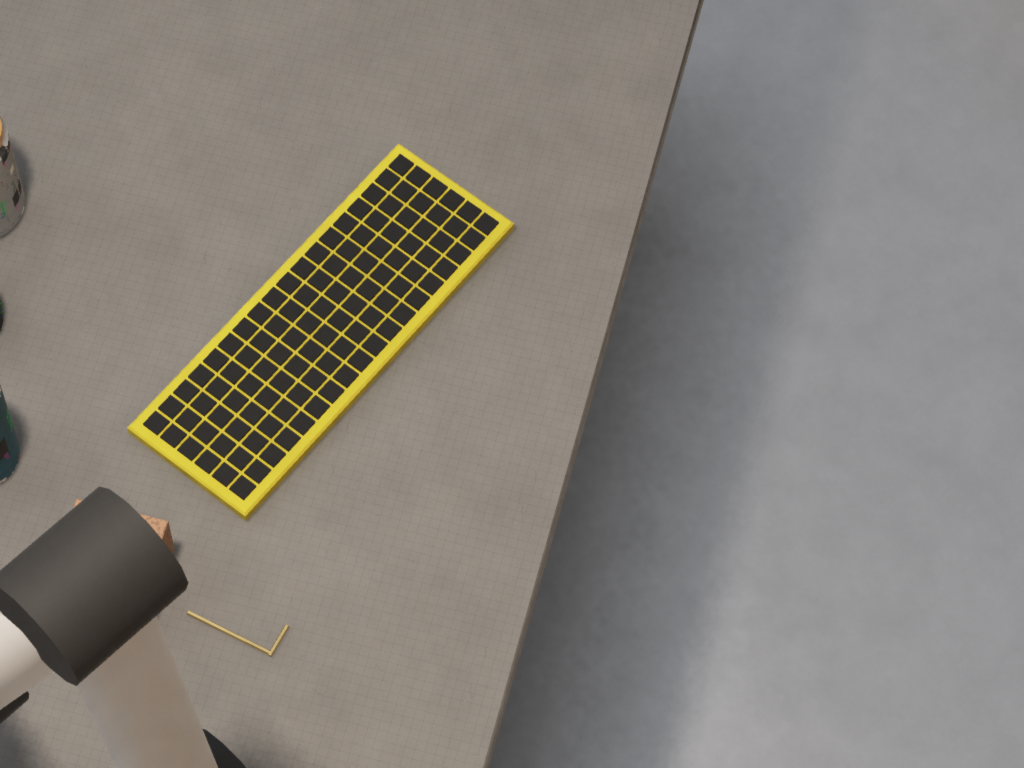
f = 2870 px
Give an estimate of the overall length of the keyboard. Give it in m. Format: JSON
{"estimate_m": 0.36}
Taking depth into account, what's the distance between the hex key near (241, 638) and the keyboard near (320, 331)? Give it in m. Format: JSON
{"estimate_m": 0.28}
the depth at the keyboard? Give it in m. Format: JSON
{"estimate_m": 2.44}
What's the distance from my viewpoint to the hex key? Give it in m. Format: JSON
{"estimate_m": 2.32}
